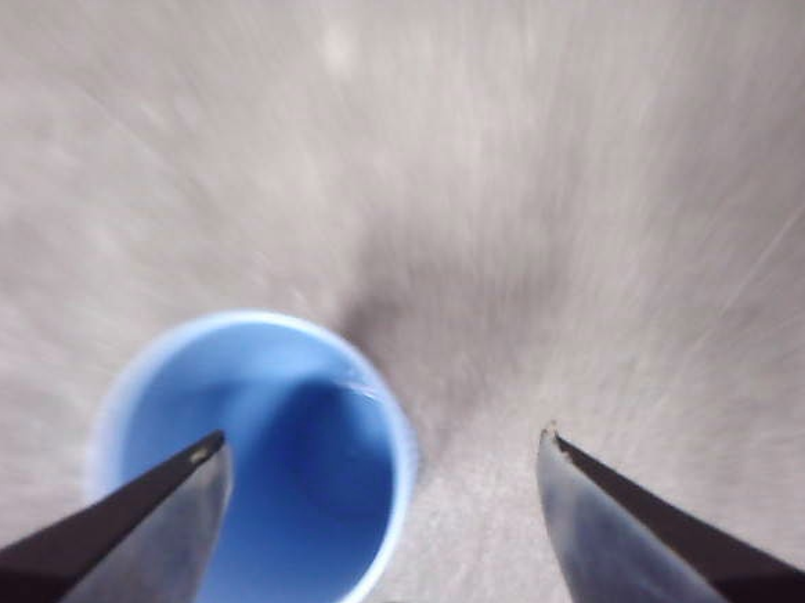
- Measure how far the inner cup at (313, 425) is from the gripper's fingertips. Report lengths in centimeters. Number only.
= 13.0
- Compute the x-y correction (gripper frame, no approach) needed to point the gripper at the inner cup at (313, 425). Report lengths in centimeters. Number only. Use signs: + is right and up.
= -2.9, -5.9
